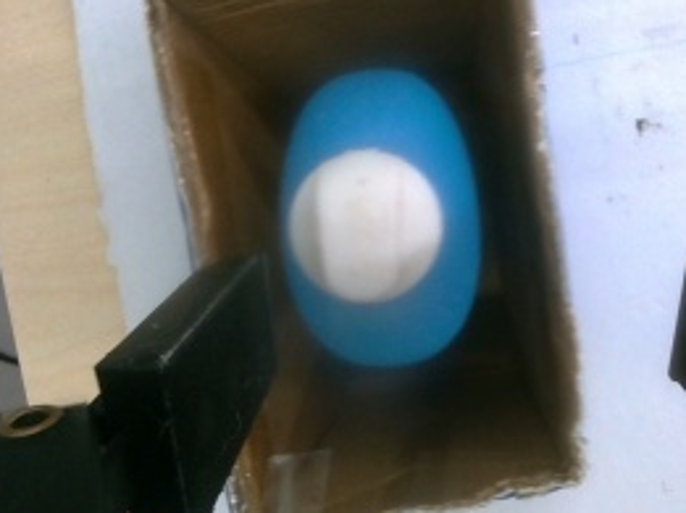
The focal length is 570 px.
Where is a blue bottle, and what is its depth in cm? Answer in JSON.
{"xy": [379, 222], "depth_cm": 12.3}
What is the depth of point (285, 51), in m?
0.200
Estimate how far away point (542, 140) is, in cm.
14.6
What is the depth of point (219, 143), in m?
0.177
